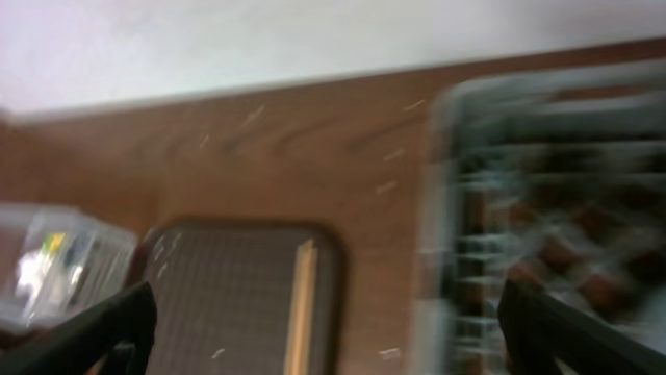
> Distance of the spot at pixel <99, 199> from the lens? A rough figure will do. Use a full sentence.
As far as I can tell, the spot at pixel <99, 199> is 56 cm from the camera.
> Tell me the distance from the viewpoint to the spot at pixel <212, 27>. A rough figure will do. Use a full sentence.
Looking through the camera, the spot at pixel <212, 27> is about 40 cm away.
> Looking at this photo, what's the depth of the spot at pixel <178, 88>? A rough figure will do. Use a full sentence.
As far as I can tell, the spot at pixel <178, 88> is 54 cm from the camera.
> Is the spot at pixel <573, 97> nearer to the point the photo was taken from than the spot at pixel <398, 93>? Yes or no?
Yes
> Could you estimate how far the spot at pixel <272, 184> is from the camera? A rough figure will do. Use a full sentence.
The estimated depth of the spot at pixel <272, 184> from the camera is 42 cm.
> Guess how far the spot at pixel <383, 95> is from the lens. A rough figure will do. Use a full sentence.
In camera coordinates, the spot at pixel <383, 95> has a depth of 40 cm.
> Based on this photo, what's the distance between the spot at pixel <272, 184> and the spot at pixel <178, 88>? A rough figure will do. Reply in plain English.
Straight-line distance, the spot at pixel <272, 184> to the spot at pixel <178, 88>: 27 cm.
